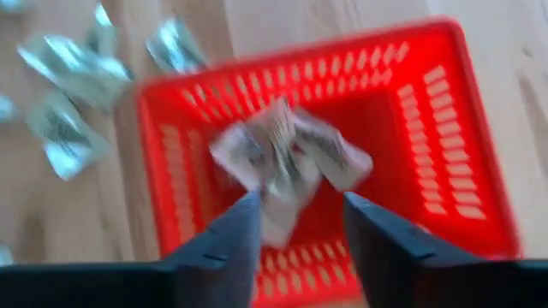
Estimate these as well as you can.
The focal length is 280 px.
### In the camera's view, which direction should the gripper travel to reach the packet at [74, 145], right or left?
Left

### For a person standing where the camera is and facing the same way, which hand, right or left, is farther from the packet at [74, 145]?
Right

